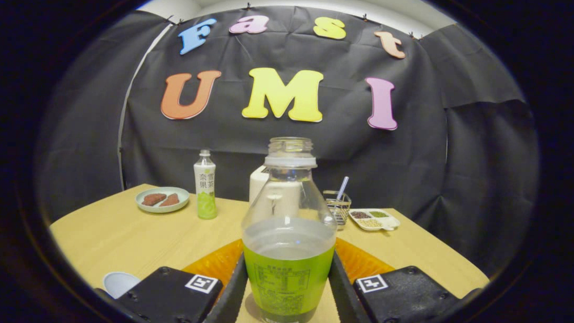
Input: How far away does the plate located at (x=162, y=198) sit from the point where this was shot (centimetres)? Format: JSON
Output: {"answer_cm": 46.6}
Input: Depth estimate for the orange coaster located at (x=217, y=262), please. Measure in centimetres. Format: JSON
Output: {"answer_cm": 8.7}
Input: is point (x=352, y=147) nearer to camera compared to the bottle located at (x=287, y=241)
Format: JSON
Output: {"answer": false}
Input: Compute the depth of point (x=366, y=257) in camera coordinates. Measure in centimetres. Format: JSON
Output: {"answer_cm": 8.8}
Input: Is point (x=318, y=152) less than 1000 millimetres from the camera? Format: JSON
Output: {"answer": true}
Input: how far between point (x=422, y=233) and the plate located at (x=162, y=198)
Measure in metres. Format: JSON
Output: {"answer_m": 0.884}
